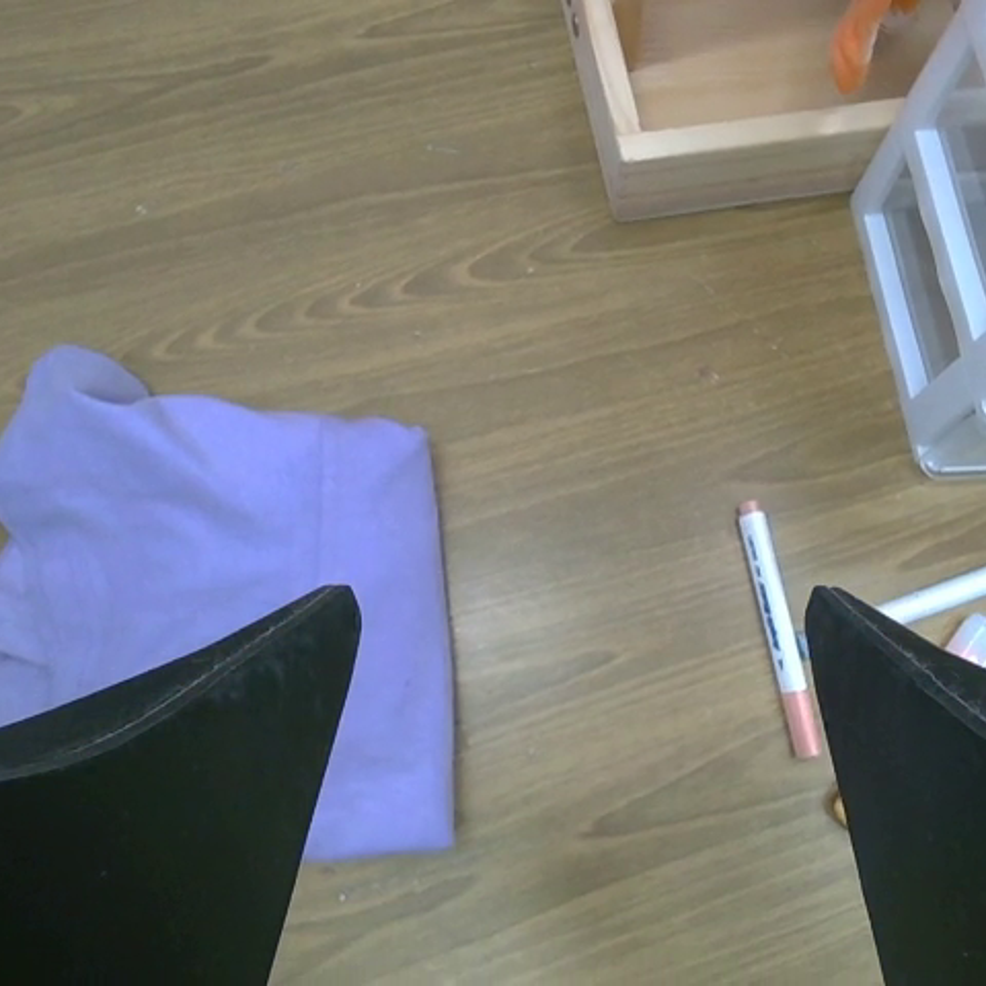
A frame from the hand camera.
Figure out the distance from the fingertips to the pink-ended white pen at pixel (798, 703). 25.1 cm
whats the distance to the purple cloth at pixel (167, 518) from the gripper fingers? 27.1 cm
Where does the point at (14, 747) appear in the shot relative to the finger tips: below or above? below
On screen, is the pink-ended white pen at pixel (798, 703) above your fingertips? no
